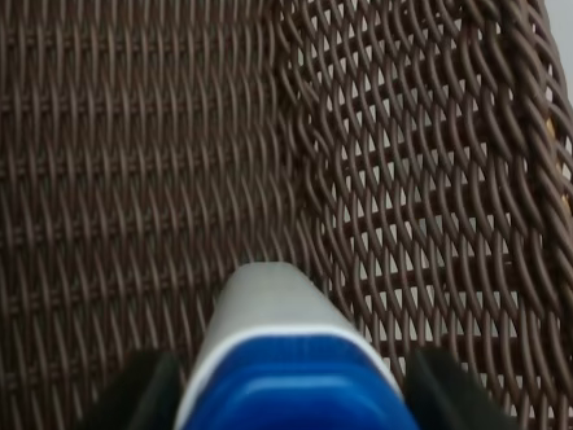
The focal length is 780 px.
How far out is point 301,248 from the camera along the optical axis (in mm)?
307

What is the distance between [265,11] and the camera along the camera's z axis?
0.310 metres

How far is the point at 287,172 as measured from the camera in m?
0.309

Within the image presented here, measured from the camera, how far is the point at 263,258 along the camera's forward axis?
0.300m
